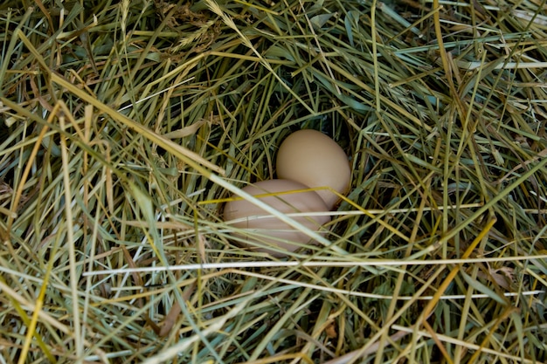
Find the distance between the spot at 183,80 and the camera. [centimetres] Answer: 47.2 cm
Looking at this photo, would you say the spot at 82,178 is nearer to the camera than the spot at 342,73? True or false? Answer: true
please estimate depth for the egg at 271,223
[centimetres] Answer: 44.4 cm
